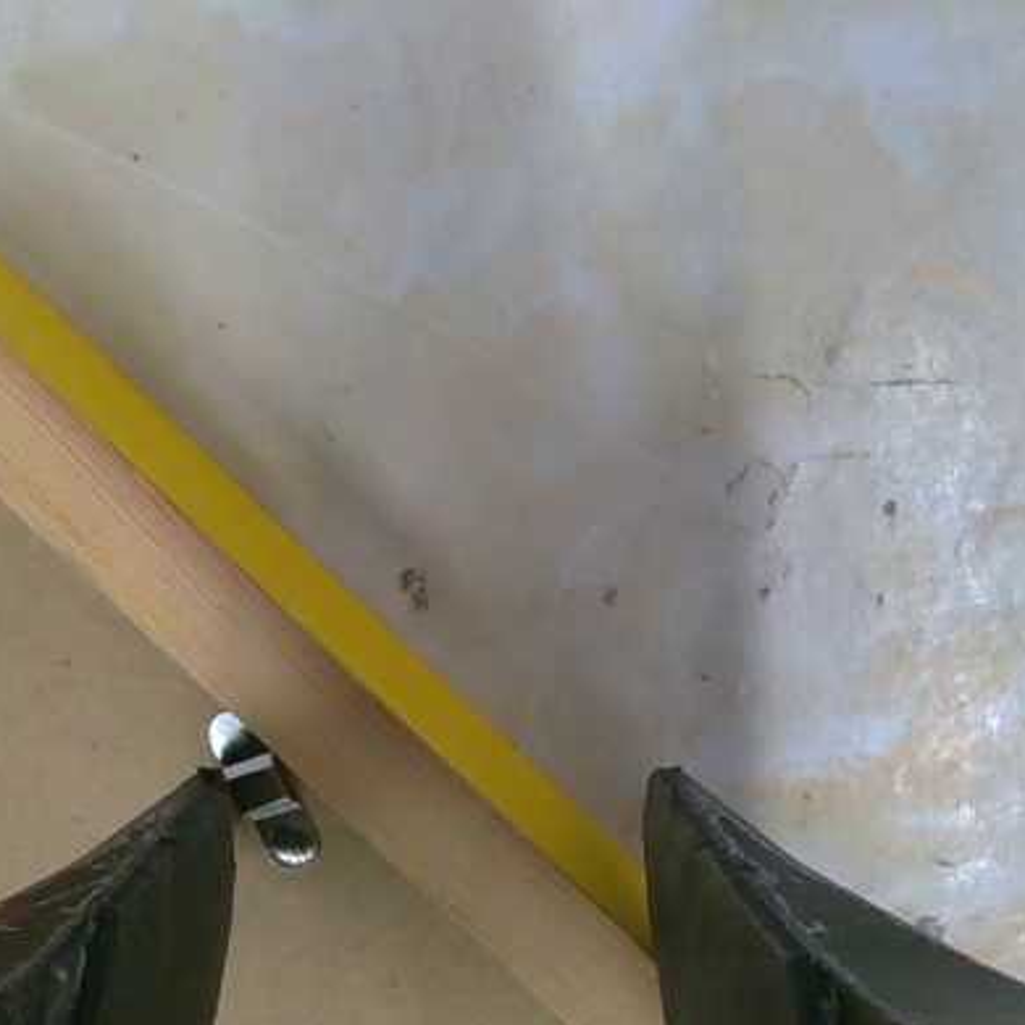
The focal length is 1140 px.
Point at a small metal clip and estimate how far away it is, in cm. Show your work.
Pixel: (258, 781)
Opposite edges: (221, 713), (302, 867)
Apparent size = √((302 - 221)² + (867 - 713)²) = 174 px
Actual size ≈ 2.4 cm
Depth = focal length × actual size / apparent size = 1140 × 2.4 / 174 = 15.7 cm
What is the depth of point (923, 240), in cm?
13.0
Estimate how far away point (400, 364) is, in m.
0.142
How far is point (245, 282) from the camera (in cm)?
14.2
